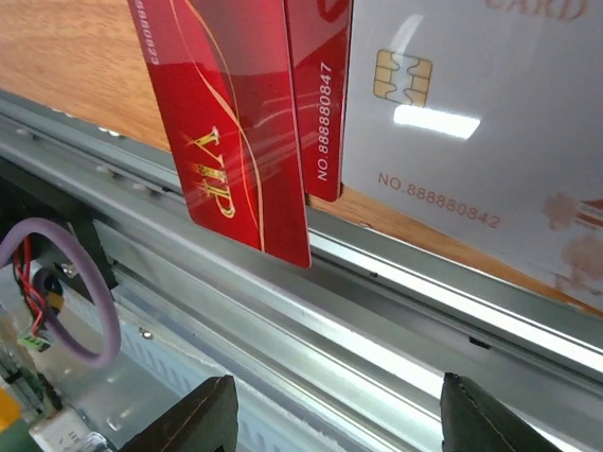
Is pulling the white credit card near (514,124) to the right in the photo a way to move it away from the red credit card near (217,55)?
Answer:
Yes.
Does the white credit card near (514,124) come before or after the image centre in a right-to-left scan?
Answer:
Before.
